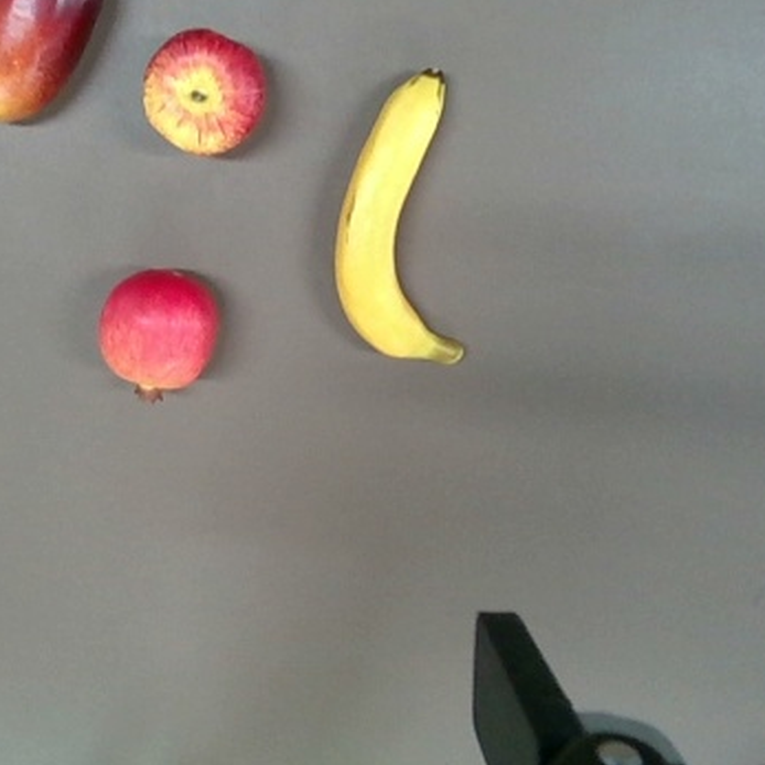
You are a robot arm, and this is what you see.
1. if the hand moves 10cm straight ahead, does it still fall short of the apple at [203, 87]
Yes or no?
Yes.
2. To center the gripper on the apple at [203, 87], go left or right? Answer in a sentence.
Compared with the jaws, the apple at [203, 87] is off to the left.
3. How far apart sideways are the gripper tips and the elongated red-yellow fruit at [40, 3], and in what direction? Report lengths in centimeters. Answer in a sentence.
I need to move sideways to line up with the elongated red-yellow fruit at [40, 3], and the move is 12.8cm to the left.
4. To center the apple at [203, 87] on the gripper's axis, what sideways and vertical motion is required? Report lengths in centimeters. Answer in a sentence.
Aligning the claw with the apple at [203, 87] in gripper coordinates takes 3.2cm to the left and 17.6cm up.
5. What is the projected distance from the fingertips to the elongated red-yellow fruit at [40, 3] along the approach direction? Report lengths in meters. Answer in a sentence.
In the gripper's forward direction, the gap from the tips to the elongated red-yellow fruit at [40, 3] measures 0.355m.
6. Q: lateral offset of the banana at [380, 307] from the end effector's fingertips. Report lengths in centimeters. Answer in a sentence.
Taken left-right from the claw, the banana at [380, 307] is located 7.7cm to the right.
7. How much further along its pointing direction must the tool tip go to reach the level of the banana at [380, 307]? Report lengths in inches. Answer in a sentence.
The gripper's remaining advance to be level with the banana at [380, 307] is 15.6in.
